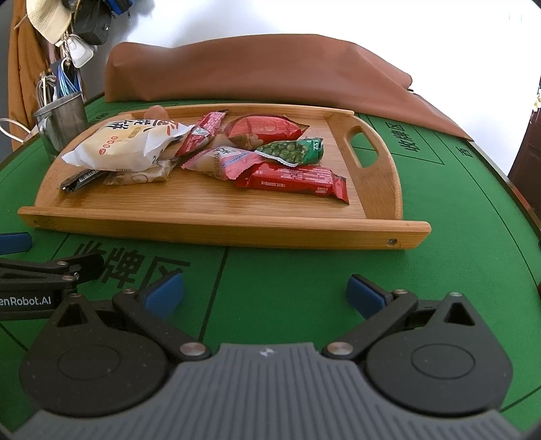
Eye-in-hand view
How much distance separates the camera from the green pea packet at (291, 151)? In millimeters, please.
214
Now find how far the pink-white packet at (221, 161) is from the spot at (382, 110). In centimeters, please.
35.2
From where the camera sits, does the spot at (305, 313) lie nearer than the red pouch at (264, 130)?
yes
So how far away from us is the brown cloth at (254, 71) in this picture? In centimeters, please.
45.0
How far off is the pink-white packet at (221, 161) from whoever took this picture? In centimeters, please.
20.4
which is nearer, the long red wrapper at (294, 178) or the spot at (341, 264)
spot at (341, 264)
